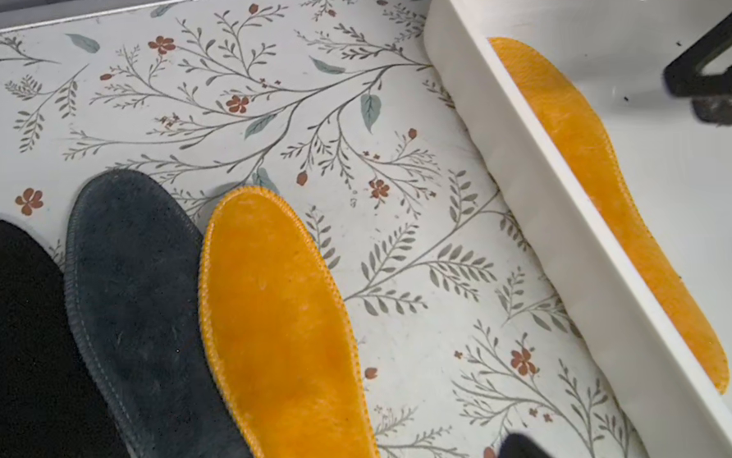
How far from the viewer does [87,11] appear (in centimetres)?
37.4

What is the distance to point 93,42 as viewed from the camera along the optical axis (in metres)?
0.357

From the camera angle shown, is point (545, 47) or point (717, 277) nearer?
point (717, 277)

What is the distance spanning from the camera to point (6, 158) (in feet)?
0.980

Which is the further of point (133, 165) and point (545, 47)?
point (545, 47)

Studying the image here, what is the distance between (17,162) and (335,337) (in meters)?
0.214

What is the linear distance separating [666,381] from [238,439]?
0.182 meters

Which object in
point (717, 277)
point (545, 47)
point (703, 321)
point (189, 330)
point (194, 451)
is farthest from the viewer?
point (545, 47)

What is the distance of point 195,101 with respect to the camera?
1.165ft

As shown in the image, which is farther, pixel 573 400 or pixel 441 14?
pixel 441 14

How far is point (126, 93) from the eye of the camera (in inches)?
13.52

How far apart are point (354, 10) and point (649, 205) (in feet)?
0.753

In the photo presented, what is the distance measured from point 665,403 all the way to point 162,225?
244mm

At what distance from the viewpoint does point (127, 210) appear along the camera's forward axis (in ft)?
0.980

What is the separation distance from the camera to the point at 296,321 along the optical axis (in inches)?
11.58

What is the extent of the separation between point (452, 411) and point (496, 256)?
0.091m

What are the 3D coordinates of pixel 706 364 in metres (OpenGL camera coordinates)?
(0.154, -0.056, -0.327)

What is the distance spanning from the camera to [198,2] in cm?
40.0

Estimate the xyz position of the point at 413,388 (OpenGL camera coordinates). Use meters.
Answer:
(0.019, -0.073, -0.307)

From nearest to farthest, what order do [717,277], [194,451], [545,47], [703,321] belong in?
[194,451] → [703,321] → [717,277] → [545,47]

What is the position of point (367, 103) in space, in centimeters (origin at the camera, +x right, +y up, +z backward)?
(-0.1, 8.2, -39.0)

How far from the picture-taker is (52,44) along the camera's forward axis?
34.7 centimetres

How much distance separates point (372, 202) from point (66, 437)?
0.681 ft
